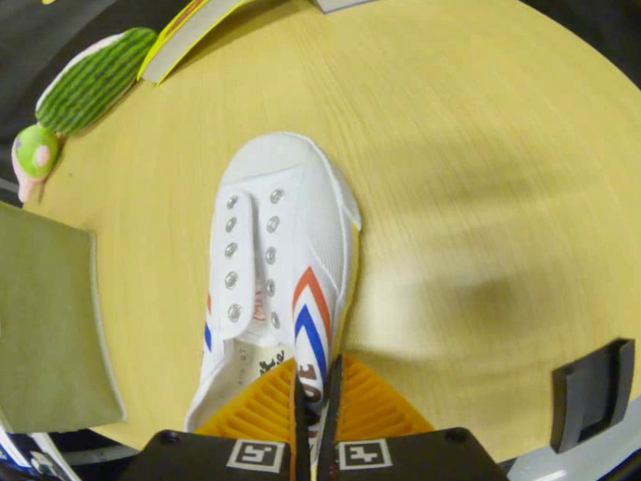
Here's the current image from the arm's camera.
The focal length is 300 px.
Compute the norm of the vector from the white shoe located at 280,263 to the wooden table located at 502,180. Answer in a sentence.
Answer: Taking depth into account, the white shoe located at 280,263 and the wooden table located at 502,180 are 165 mm apart.
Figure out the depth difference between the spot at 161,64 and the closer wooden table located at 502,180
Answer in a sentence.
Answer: The additional distance from the camera to the spot at 161,64, beyond the wooden table located at 502,180, is 153 mm.
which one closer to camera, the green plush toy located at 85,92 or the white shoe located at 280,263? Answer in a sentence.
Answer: Comparing how far the green plush toy located at 85,92 and the white shoe located at 280,263 are from the camera, the nearer is the white shoe.
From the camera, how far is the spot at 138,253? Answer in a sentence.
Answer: The camera is separated from the spot at 138,253 by 279 mm.
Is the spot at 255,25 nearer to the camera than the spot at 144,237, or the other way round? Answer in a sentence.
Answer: For the spot at 144,237 versus the spot at 255,25, closer to the camera is the spot at 144,237.
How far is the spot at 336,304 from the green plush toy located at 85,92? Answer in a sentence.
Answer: The Euclidean distance from the spot at 336,304 to the green plush toy located at 85,92 measures 562 mm.
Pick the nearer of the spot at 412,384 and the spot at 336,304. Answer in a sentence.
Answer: Measured from the camera, the closer of the spot at 412,384 and the spot at 336,304 is the spot at 336,304.
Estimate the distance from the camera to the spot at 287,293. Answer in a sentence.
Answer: The depth at the spot at 287,293 is 143 mm.
